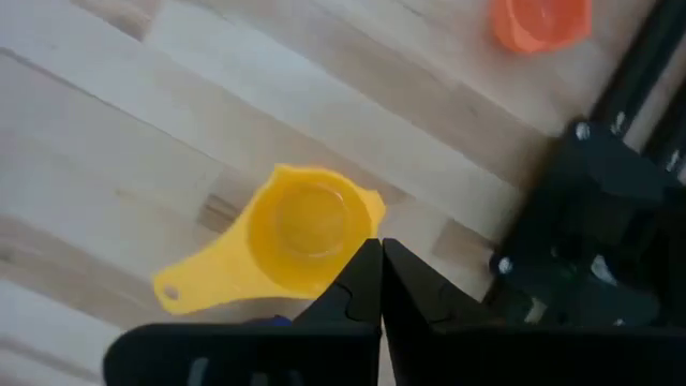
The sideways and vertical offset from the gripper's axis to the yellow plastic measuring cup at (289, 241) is 5 centimetres to the left and 6 centimetres down.
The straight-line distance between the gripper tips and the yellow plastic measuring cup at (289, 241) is 14 centimetres.
